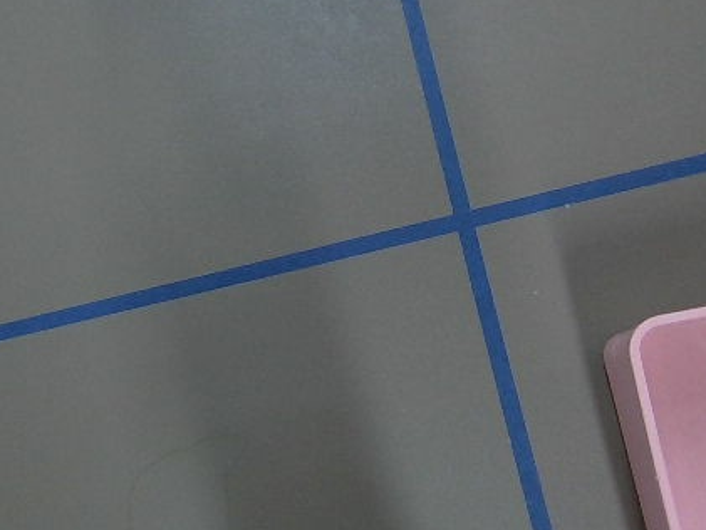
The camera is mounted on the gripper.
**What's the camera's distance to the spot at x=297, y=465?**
Around 450 millimetres

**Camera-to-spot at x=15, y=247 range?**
Around 479 millimetres

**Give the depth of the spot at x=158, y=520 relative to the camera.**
Around 455 millimetres

